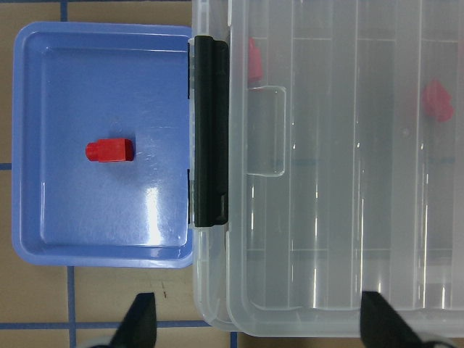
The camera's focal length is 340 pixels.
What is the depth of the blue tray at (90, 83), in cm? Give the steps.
Actual size ≈ 33.5 cm
Edge pixels: (102, 24), (102, 265)
Apparent size = 265 − 24 = 241 px
Depth = focal length × actual size ÷ apparent size = 340 × 33.5 ÷ 241 = 47.3 cm
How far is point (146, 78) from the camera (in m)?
0.48
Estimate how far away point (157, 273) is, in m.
0.49
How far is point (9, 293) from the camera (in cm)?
48.7
